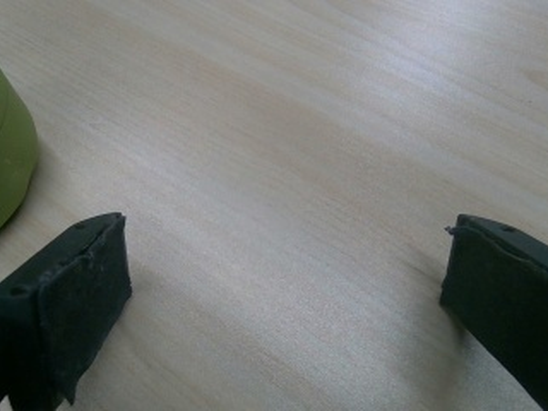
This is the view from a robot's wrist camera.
Determine whether pixel x=151, y=278 or pixel x=62, y=252 is closer to the camera.
Answer:
Pixel x=62, y=252.
Say the depth of pixel x=101, y=329.
Answer:
Around 2.9 inches.
Range to pixel x=86, y=19?
Answer:
Around 5.9 inches.
What's the distance to pixel x=329, y=314 from the camera position?
Answer:
Around 3.9 inches.
Guess how far pixel x=413, y=168 is from the lens.
Answer:
Around 4.8 inches.
How far does pixel x=271, y=240 lie from the point of view of this shot?
Answer:
Around 4.2 inches.
